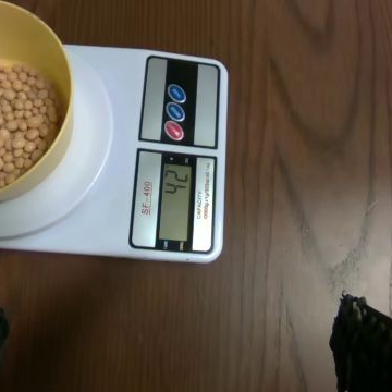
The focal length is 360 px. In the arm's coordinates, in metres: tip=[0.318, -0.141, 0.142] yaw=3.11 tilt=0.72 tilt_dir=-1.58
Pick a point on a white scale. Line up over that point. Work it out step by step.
White scale: at (175, 164)
Spot straight below the gripper: (175, 302)
Offset right in the picture ≈ 0.000 m
Offset up in the picture ≈ 0.093 m
Picture right, in the arm's axes = (cos(yaw), sin(yaw)) = (cos(3.11), sin(3.11)) = (-1.000, 0.032)
Picture up, in the arm's axes = (-sin(yaw), cos(yaw)) = (-0.032, -1.000)
Move = offset right · picture right + offset up · picture up = 0.000 · (-1.000, 0.032) + 0.093 · (-0.032, -1.000) = (-0.003, -0.093) m
New position = tip + move = (0.318, -0.141) + (-0.003, -0.093) = (0.315, -0.234) m
Length of the move = √((-0.003)² + (-0.093)²) = 0.093 m
Lined up to begin with (within 0.02 m)? 0.093 ≥ 0.02, so no
